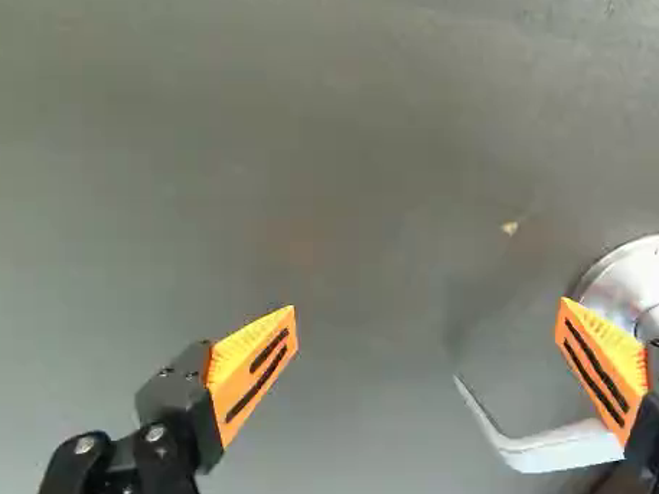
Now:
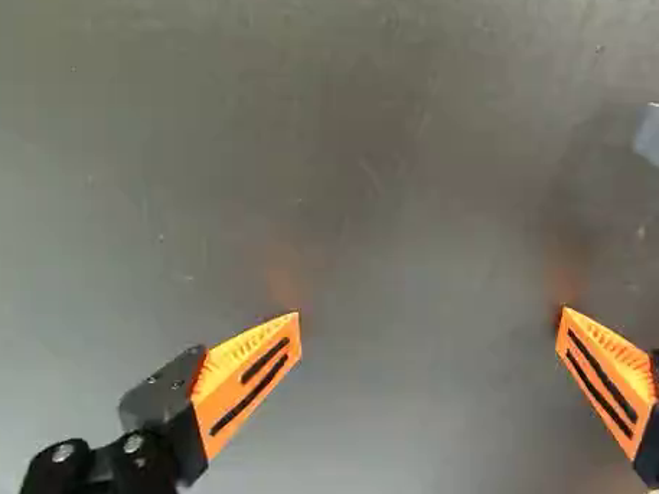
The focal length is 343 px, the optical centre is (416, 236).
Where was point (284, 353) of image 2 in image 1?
[284, 345]
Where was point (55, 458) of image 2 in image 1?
on the gripper
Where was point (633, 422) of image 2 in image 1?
on the gripper
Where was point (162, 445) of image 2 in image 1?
on the gripper
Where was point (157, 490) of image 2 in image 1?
on the gripper
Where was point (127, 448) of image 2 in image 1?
on the gripper
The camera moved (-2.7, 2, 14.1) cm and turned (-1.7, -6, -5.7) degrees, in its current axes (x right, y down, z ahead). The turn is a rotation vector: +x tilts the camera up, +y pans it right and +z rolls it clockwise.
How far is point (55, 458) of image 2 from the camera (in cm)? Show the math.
In image 1: it moves with the camera, so can't triangulate
Depth: about 9.4 cm
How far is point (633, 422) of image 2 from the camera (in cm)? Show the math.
In image 1: it moves with the camera, so can't triangulate
Depth: about 11.7 cm
